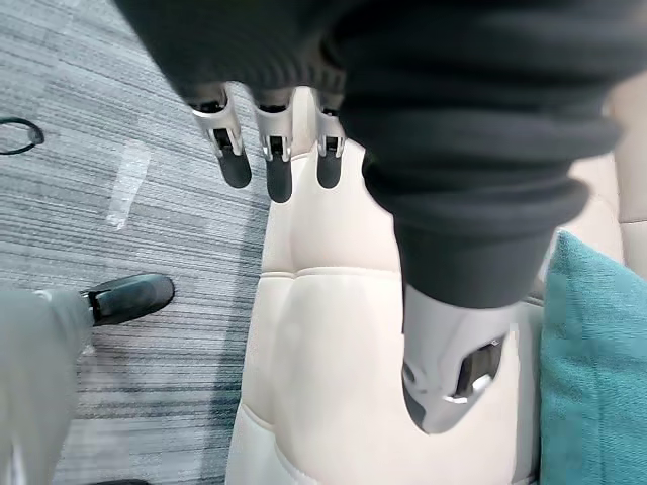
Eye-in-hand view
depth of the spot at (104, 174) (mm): 537
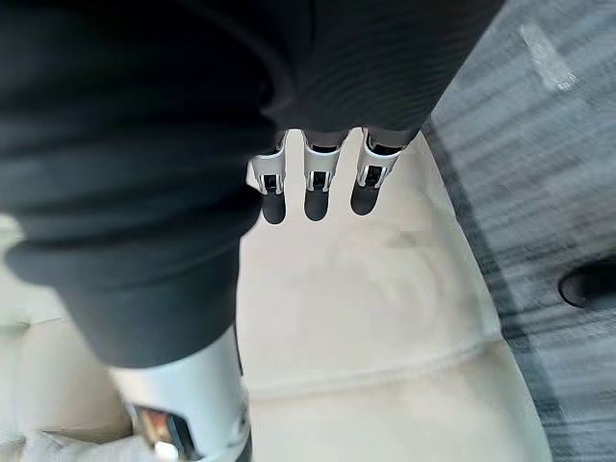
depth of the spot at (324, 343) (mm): 273
